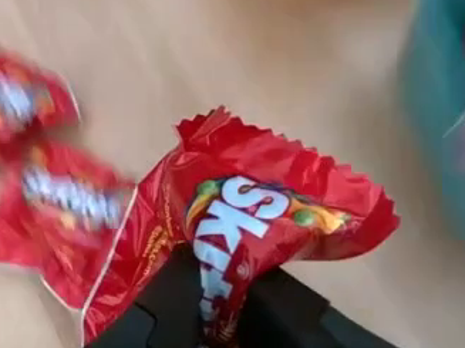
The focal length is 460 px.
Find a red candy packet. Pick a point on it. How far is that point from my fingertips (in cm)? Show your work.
Where the fingertips would meet: pixel (216, 259), depth: about 10.9 cm
Red candy packet: pixel (63, 196), depth: about 23.2 cm
Ahead = object depth - fingertip depth = 23.2 - 10.9 = 12.3 cm
Right of the fingertips: about -6.5 cm
Down from the fingertips: about -1.1 cm
Total distance = sqrt(ahead^2 + right^2 + down^2) = sqrt(12.3^2 + (-6.5)^2 + (-1.1)^2) = 14.0 cm
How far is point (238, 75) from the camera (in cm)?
24.7
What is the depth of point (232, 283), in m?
0.087
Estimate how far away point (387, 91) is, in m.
0.231
